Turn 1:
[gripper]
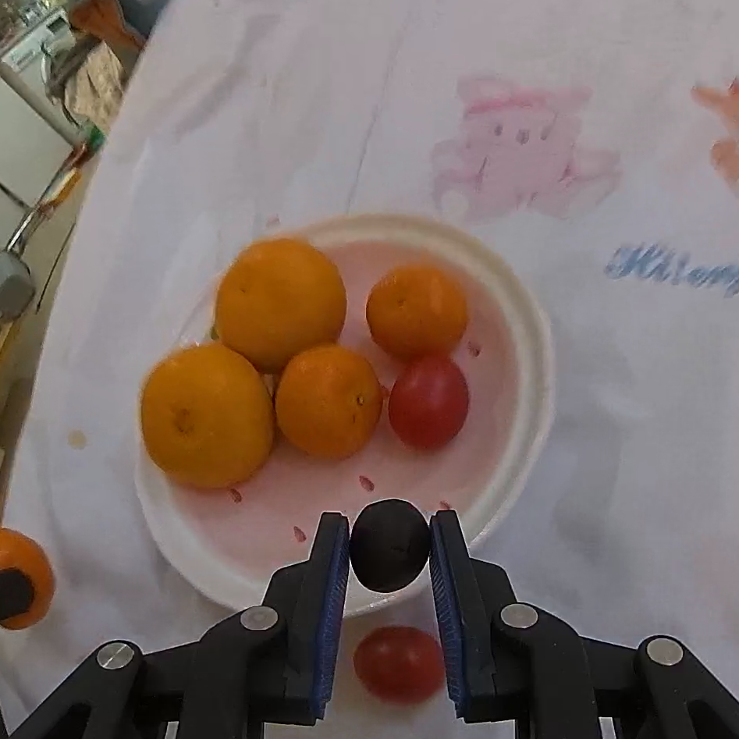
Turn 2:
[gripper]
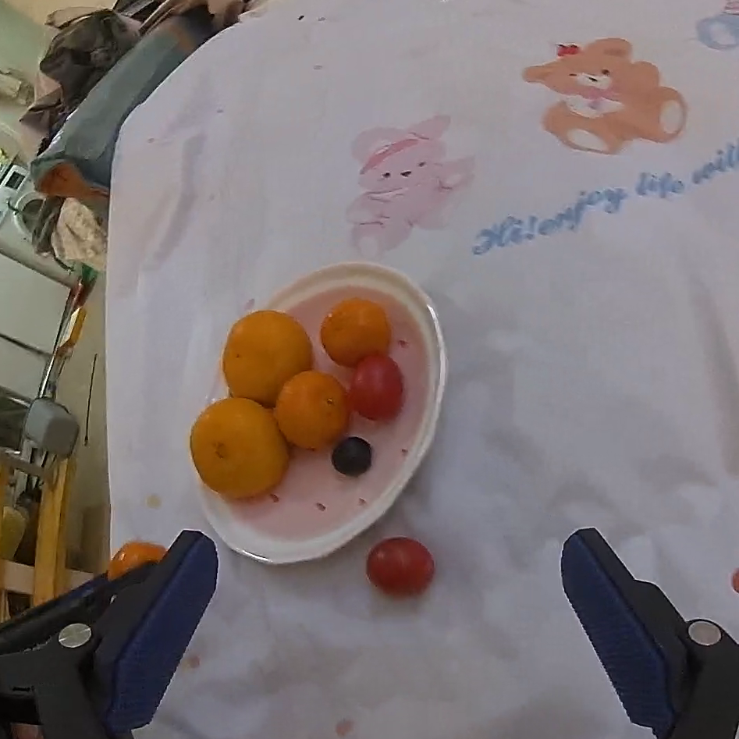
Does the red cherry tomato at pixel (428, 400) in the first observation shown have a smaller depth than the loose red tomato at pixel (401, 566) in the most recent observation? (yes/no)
yes

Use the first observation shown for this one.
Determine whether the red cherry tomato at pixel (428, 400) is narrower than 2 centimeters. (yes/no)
no

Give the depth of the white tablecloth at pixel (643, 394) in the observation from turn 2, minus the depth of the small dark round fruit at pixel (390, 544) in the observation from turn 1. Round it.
8 centimeters

